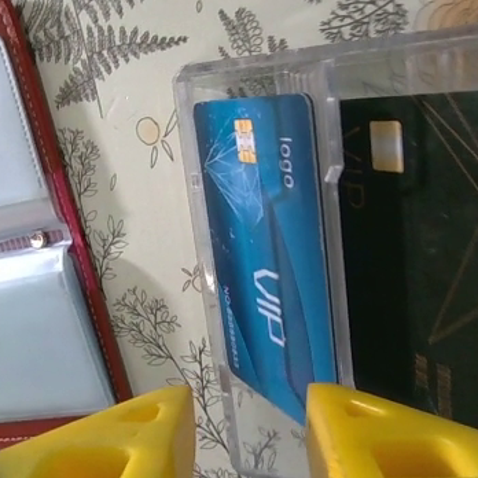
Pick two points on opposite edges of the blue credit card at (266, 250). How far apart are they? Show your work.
Actual size ≈ 8.5 cm
Endpoints: (251, 98), (283, 410)
Size in pixels = sqrt((283 - 251)^2 + (410 - 98)^2) = 314 px
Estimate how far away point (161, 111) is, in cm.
16.7
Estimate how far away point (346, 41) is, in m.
0.148
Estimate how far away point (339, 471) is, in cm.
6.5
